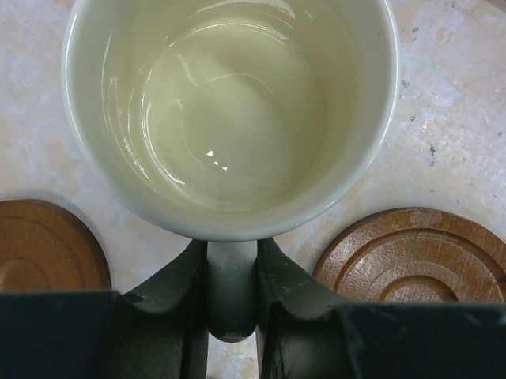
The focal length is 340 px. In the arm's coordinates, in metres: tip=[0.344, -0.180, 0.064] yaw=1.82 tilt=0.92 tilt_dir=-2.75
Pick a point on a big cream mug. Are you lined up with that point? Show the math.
Big cream mug: pixel (232, 110)
Where the gripper would land if it went straight down: (233, 233)
Offset right in the image ≈ 0.005 m
Offset up in the image ≈ 0.046 m
Image right, in the arm's axes = (cos(yaw), sin(yaw)) = (cos(1.82), sin(1.82)) = (-0.247, 0.969)
Image up, in the arm's axes = (-sin(yaw), cos(yaw)) = (-0.969, -0.247)
Move = offset right × image right + offset up × image up = 0.005 × (-0.247, 0.969) + 0.046 × (-0.969, -0.247) = (-0.046, -0.007) m
New position = tip + move = (0.344, -0.180) + (-0.046, -0.007) = (0.298, -0.187) m
Distance to move = √((-0.046)² + (-0.007)²) = 0.047 m
Lined up (within 0.02 m)? 0.047 ≥ 0.02, so no
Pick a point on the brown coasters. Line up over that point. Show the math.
Brown coasters: pixel (23, 245)
Where the gripper would land if it went straight down: (233, 233)
Offset right in the image ≈ -0.133 m
Offset up in the image ≈ -0.014 m
Image right, in the arm's axes = (cos(yaw), sin(yaw)) = (cos(1.82), sin(1.82)) = (-0.247, 0.969)
Image up, in the arm's axes = (-sin(yaw), cos(yaw)) = (-0.969, -0.247)
Move = offset right × image right + offset up × image up = -0.133 × (-0.247, 0.969) + (-0.014) × (-0.969, -0.247) = (0.046, -0.125) m
New position = tip + move = (0.344, -0.180) + (0.046, -0.125) = (0.390, -0.305) m
Distance to move = √(0.046² + (-0.125)²) = 0.133 m
Lined up before the move (within 0.02 m)? 0.133 ≥ 0.02, so no
